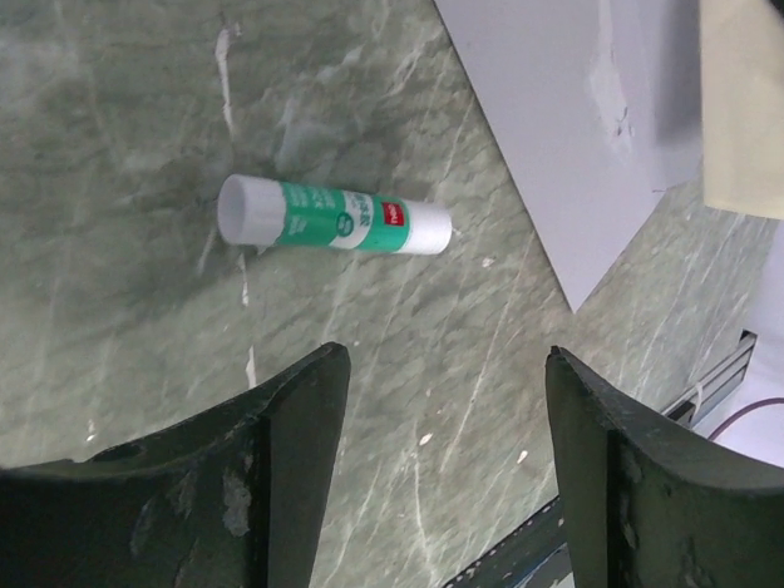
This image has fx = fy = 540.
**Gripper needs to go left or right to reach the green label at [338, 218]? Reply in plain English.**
It's left for the green label at [338, 218].

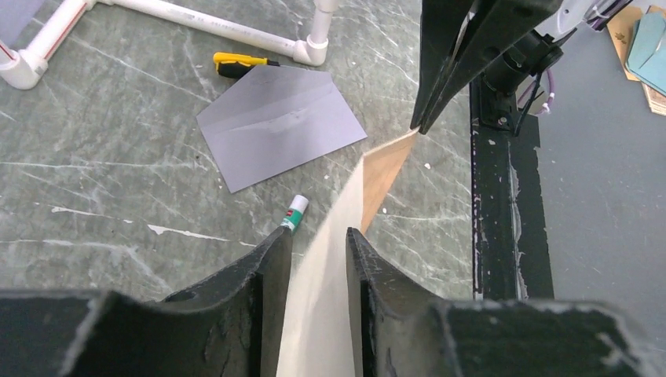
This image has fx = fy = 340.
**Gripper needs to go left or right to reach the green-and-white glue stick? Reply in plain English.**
It's left for the green-and-white glue stick.

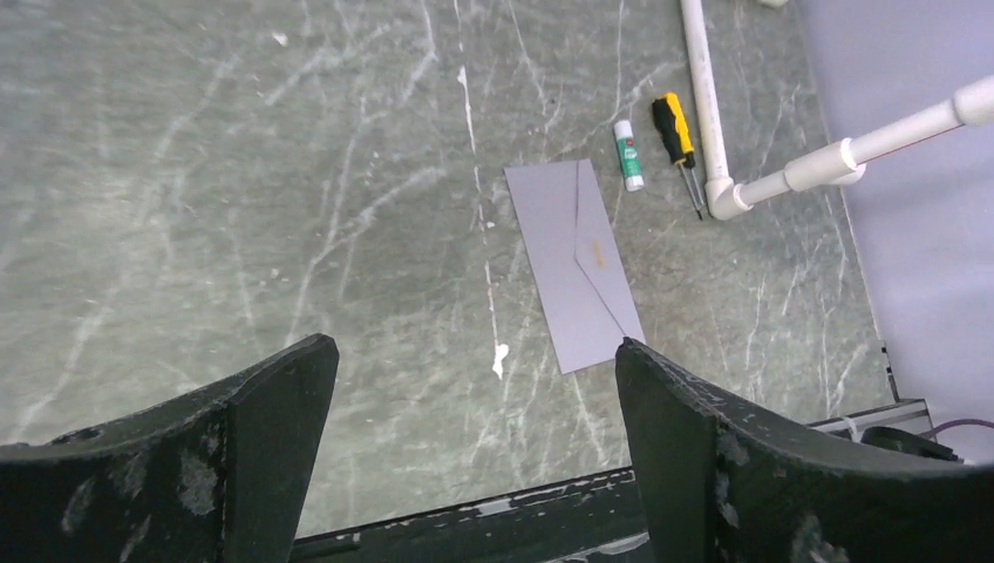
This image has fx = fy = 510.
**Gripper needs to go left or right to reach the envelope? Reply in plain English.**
It's right for the envelope.

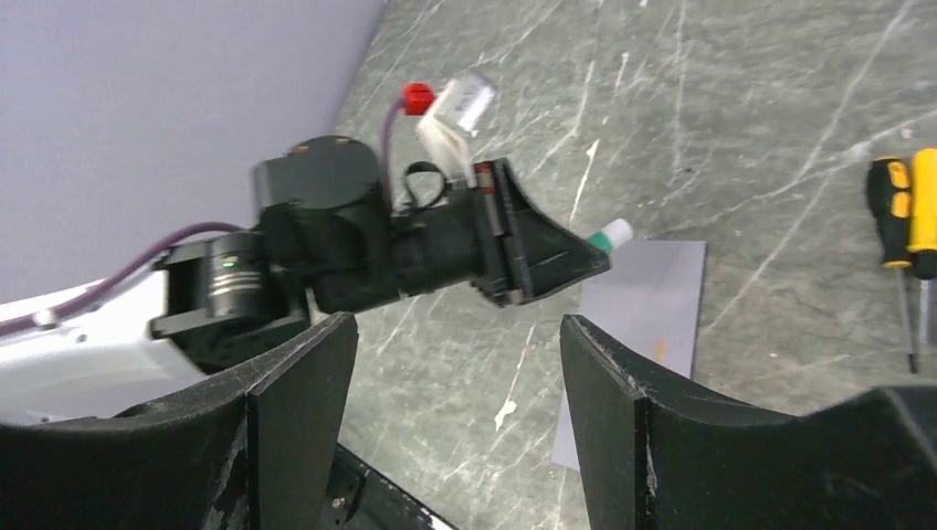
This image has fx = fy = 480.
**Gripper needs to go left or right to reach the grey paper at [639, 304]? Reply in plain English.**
It's right for the grey paper.

